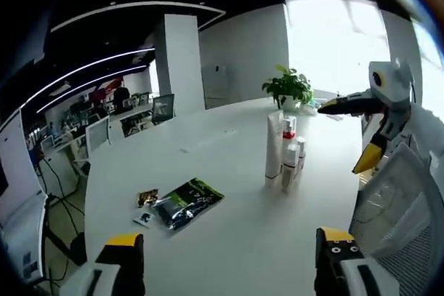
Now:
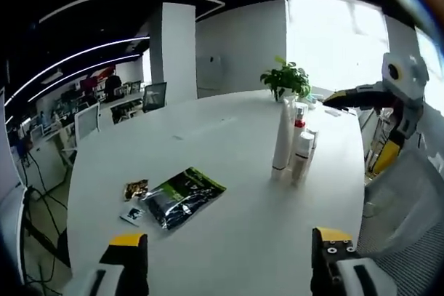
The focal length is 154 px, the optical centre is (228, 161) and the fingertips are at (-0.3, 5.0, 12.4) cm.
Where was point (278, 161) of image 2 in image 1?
[270, 171]
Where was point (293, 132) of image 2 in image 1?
[282, 143]
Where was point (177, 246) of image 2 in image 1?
[180, 244]
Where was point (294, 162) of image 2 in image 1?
[283, 171]
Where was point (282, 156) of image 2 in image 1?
[272, 166]
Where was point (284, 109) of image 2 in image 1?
[270, 124]
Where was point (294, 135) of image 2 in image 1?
[282, 147]
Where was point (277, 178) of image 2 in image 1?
[270, 186]
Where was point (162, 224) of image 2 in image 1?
[169, 226]
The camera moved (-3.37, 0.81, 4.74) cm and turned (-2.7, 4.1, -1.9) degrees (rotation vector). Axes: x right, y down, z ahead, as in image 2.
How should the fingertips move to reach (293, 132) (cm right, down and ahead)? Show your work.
In image 1: (282, 143)
Lens distortion: too large to triangulate
Estimated depth ≈ 30.9 cm
Right of the camera ≈ 14.4 cm
Down from the camera ≈ -6.4 cm
From the fingertips = (right, down, depth) − fingertips = (14.4, -6.4, 30.9) − (-0.3, 5.0, 12.4) = (14.7, -11.4, 18.5) cm
If I closed now, would that point be between the fingertips? no
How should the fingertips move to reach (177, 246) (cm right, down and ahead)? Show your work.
In image 1: (180, 244)
Lens distortion: noticeable, but triangulation still works here
With the camera's turn undone = (180, 244) rotated by (2.7, -4.1, 1.9) degrees = (166, 235)
Parallax in x = 166 − 177 = -11 px
Pixels from centre = 166 − 228 = -62 px
Depth = (focal length × move right − pixels from centre × move ahead) / parallax = (154 × (-3.37) − (-62) × 4.74) / (-11) = (-518.98 − (-293.88)) / (-11) = -225.1 / (-11) = 20.5 cm
Right of the camera ≈ -7.9 cm
Down from the camera ≈ 13.4 cm
From the fingertips = (right, down, depth) − fingertips = (-7.9, 13.4, 20.5) − (-0.3, 5.0, 12.4) = (-7.6, 8.4, 8.1) cm
If I closed now, would that point be between the fingertips? no
